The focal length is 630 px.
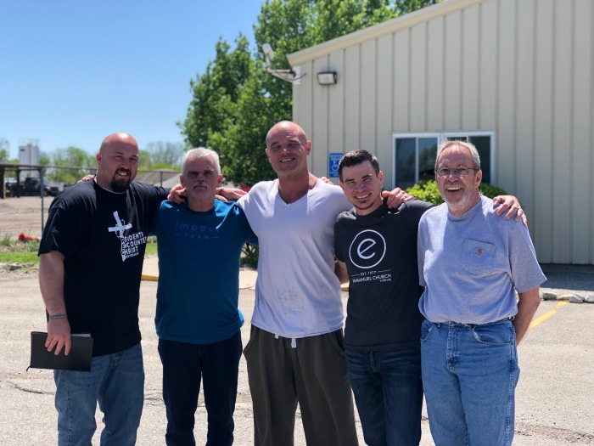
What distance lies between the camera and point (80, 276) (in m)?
3.54

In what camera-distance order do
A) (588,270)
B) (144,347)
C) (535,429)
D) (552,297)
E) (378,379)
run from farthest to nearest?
(588,270)
(552,297)
(144,347)
(535,429)
(378,379)

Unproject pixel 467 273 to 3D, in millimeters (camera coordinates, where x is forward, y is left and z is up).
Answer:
(3016, -812, -238)

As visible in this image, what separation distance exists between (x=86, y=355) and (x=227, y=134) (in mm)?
23093

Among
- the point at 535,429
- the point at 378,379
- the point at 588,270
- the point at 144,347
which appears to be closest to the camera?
the point at 378,379

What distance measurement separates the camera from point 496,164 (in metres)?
12.6

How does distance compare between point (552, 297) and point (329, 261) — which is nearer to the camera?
point (329, 261)

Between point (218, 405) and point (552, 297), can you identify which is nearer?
point (218, 405)

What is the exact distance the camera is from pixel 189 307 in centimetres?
387

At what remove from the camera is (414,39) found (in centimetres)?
1299

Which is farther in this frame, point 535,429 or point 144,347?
point 144,347

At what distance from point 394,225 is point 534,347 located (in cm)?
446

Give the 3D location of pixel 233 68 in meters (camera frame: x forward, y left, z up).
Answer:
(32.62, 3.25, 7.94)

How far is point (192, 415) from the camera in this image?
3.94 metres

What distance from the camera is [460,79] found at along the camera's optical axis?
41.8 ft

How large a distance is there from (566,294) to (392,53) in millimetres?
6015

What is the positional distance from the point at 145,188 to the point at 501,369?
2400mm

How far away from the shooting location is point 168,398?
392 cm

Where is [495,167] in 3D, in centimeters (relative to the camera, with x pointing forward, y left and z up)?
(1262, -395, 110)

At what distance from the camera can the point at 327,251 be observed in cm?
378

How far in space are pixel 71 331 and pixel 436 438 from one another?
204 centimetres

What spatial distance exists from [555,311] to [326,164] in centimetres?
612

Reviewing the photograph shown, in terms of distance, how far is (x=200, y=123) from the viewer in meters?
31.8
